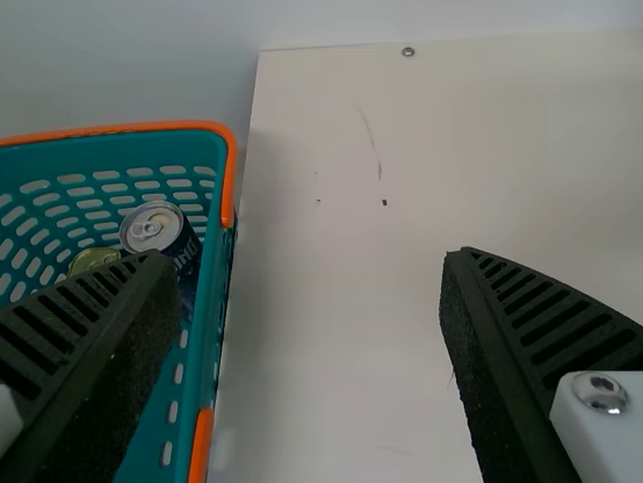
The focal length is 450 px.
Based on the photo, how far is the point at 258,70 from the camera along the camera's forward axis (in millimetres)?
503

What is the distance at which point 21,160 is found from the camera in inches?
16.86

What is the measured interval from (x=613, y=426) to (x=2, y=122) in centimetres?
68.8

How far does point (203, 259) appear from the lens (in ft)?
0.992

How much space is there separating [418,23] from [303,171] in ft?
0.733

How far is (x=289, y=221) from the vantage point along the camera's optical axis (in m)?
0.396

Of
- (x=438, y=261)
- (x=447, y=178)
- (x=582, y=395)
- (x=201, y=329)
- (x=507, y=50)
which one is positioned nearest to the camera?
(x=582, y=395)

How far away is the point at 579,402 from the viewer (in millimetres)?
66

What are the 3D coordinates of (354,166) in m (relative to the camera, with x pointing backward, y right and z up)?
(-0.420, 0.031, 0.070)

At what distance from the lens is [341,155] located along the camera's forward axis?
1.403ft

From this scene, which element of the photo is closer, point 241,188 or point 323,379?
point 323,379

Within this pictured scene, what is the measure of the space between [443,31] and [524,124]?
15.1cm

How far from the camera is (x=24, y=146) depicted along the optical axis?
420 mm

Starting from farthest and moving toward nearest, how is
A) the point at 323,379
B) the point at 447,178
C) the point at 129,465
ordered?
the point at 129,465, the point at 447,178, the point at 323,379

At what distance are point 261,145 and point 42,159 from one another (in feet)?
0.676

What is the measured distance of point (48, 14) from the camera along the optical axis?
48.5 centimetres

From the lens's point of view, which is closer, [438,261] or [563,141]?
[438,261]

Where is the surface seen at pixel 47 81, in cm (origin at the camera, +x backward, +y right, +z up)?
(-56.0, -33.9, 19.8)

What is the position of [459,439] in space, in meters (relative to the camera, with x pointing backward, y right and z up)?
(-0.296, 0.090, -0.129)

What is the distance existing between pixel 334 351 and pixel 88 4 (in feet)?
1.448

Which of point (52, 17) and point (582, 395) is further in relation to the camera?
point (52, 17)

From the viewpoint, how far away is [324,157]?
0.429 metres

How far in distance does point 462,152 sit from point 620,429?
0.382 metres
